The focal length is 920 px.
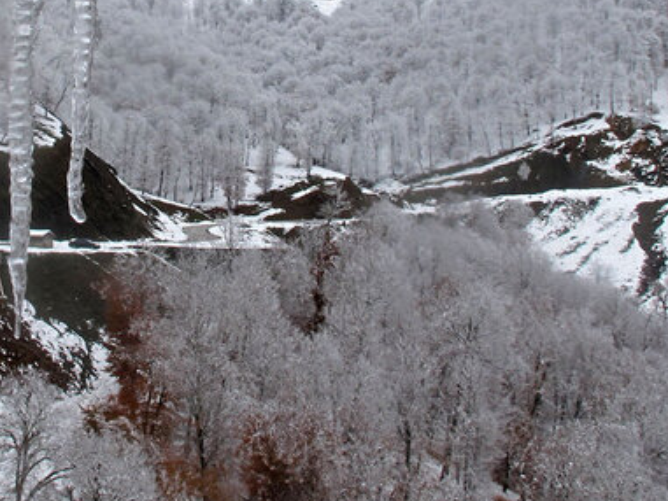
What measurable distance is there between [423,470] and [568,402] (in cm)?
1498

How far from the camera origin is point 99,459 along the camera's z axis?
26697 mm

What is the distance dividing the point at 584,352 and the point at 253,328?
21.4 metres

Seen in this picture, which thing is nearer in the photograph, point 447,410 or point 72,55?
point 72,55

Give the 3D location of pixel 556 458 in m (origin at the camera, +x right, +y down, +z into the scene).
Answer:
(8.13, 7.54, 34.98)

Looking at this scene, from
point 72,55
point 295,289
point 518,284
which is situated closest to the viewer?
point 72,55

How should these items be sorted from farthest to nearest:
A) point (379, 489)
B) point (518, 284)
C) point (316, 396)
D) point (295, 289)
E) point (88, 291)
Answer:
point (518, 284), point (295, 289), point (88, 291), point (316, 396), point (379, 489)

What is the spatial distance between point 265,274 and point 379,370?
12081mm

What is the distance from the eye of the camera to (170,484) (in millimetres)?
30673

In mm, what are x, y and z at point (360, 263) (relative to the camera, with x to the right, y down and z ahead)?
(1498, 698, 54525)

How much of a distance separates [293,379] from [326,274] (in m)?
17.4

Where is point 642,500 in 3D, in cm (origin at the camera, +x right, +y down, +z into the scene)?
(1055, 849, 3298)

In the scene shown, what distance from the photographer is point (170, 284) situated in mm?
44371

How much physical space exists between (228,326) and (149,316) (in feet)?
14.8

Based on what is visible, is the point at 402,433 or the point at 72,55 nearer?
the point at 72,55

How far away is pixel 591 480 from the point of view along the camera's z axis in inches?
1334

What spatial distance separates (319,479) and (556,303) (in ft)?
128

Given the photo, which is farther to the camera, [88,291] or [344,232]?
[344,232]

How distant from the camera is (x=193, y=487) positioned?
1224 inches

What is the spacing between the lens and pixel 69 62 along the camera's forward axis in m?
2.65

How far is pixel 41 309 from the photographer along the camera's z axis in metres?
40.6

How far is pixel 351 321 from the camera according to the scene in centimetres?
4877

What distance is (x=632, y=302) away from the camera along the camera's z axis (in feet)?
237
